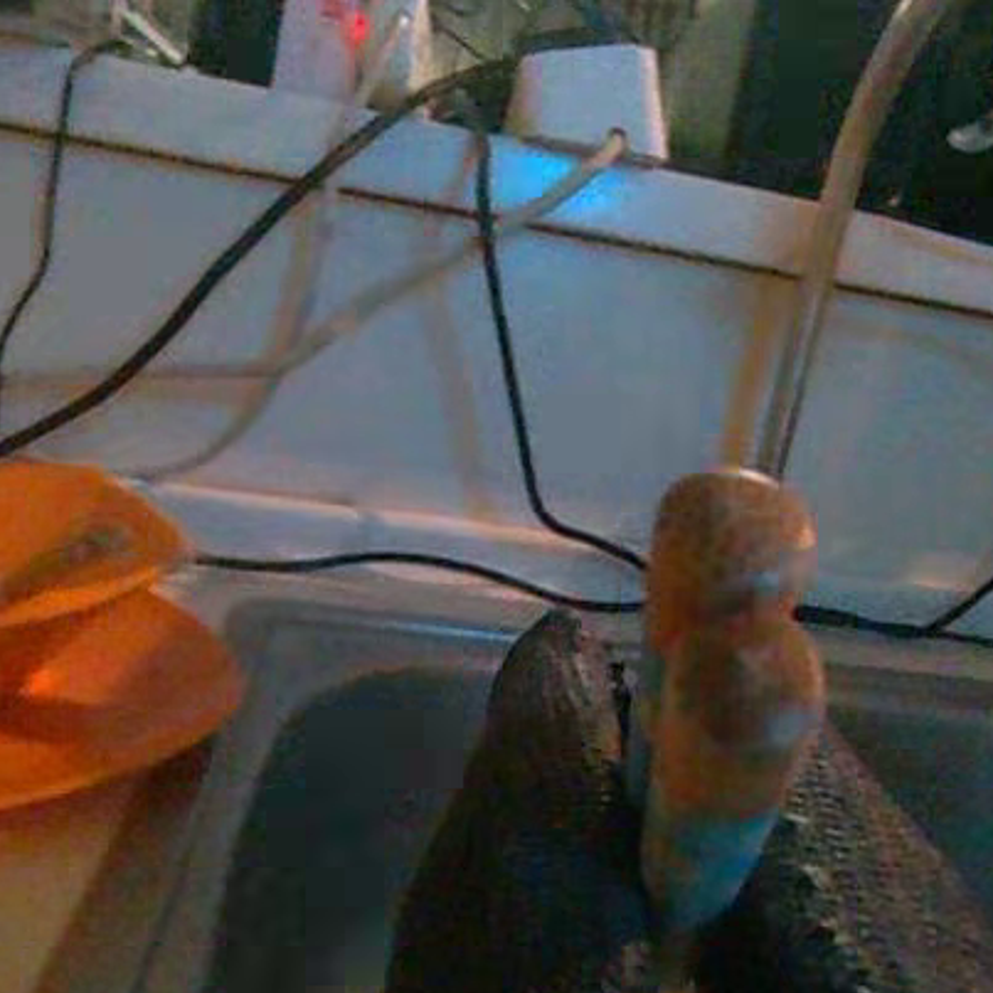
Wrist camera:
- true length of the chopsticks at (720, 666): 2.9 cm
